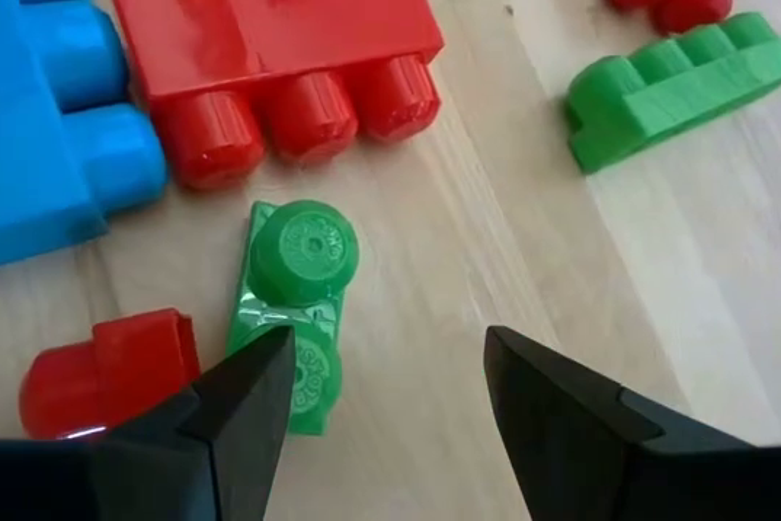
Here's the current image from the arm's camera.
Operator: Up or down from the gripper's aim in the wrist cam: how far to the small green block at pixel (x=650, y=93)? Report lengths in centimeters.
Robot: 5.3 up
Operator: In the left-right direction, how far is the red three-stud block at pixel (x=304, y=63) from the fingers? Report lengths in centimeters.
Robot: 2.2 to the left
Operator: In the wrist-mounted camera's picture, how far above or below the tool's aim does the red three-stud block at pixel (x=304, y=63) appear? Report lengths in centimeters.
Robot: 6.1 up
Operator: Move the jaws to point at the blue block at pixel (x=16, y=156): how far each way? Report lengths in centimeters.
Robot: 8.6 to the left; 4.0 up
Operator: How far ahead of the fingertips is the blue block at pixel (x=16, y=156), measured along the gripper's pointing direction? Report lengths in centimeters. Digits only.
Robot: 1.3
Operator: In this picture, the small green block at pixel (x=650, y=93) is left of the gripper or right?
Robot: right
